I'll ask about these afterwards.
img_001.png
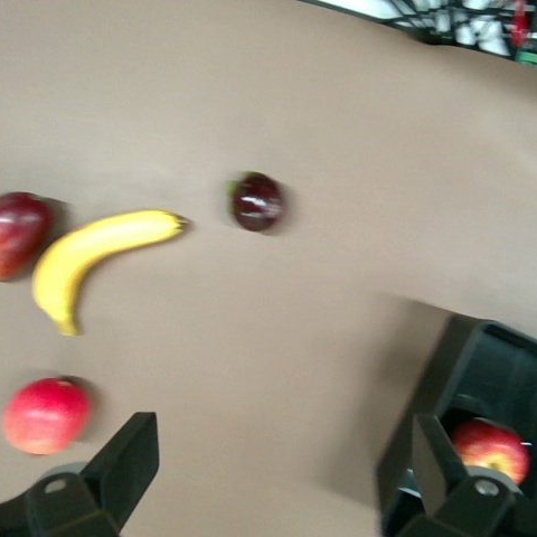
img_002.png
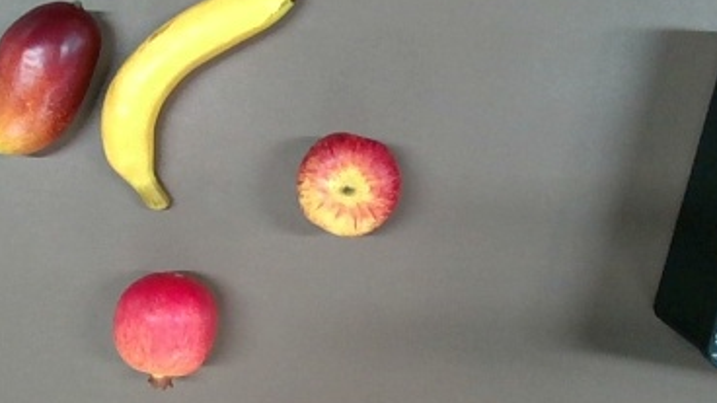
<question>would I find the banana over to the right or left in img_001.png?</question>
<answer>left</answer>
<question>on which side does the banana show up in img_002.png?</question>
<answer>left</answer>
